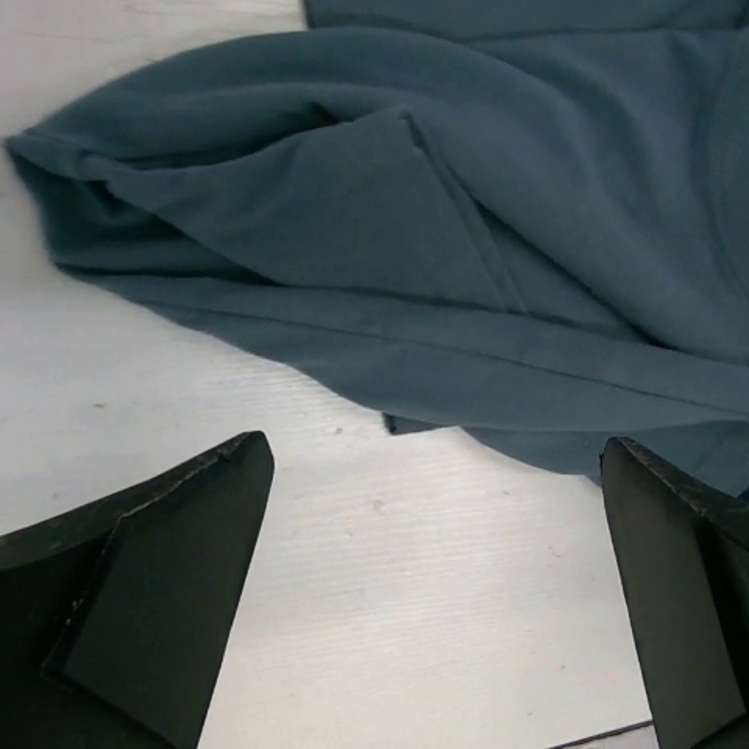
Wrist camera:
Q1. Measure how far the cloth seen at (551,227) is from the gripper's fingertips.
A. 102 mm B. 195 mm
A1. A

